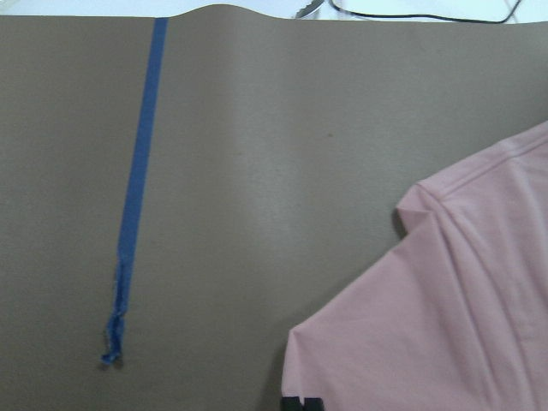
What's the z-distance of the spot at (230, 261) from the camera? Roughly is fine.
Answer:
9in.
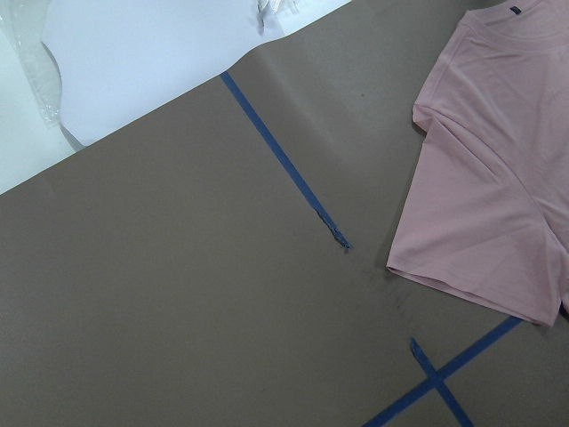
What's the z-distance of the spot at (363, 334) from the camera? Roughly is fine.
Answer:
16in.
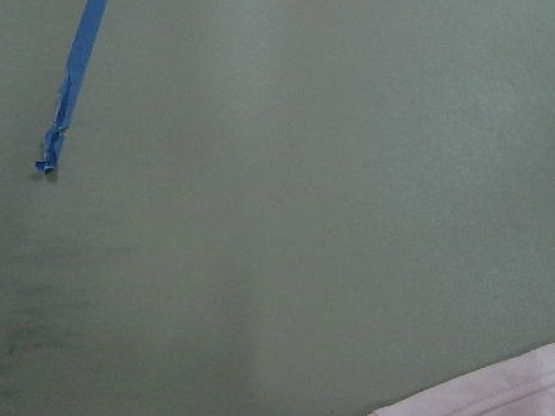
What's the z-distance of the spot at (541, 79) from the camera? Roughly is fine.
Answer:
12in.
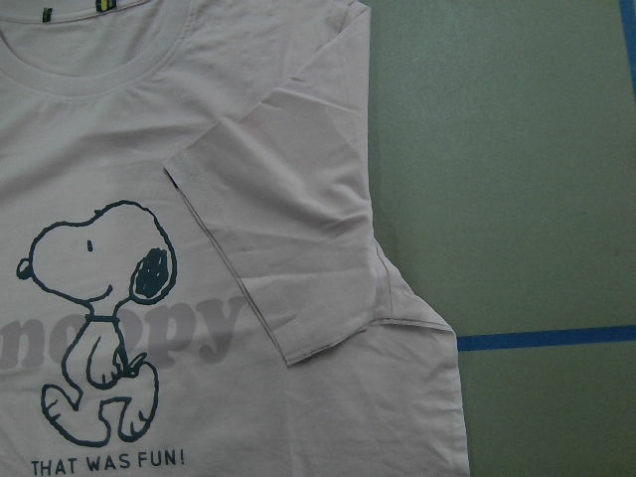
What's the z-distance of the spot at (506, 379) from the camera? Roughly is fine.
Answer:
12in.
